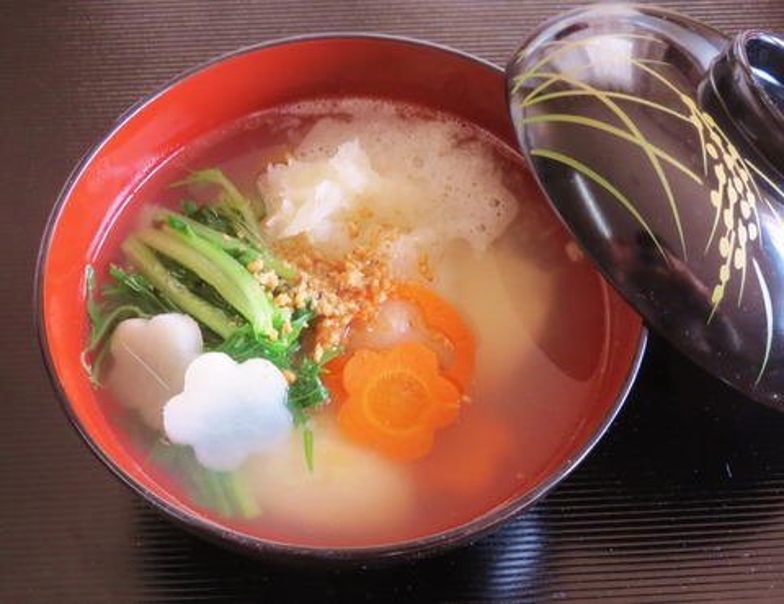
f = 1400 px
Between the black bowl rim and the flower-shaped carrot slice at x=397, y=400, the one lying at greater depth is the flower-shaped carrot slice.
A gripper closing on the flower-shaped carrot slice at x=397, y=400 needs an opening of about 2.4 cm.
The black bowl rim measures 10.1 cm across.
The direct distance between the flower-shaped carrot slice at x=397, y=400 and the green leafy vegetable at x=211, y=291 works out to 4.7 cm.
